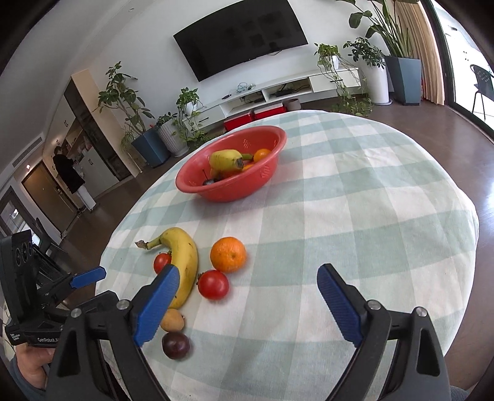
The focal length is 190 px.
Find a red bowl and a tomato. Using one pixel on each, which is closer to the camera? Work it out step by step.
Red bowl: pixel (265, 173), depth ≈ 25.3 cm
Tomato: pixel (214, 284), depth ≈ 16.7 cm
Depths: 16.7 < 25.3
Closer: tomato
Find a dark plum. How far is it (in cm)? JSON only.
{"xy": [176, 345], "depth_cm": 13.5}
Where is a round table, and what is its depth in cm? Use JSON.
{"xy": [370, 216], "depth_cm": 17.0}
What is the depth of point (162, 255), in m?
0.22
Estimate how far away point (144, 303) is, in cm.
6.9
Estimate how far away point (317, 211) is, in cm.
20.7
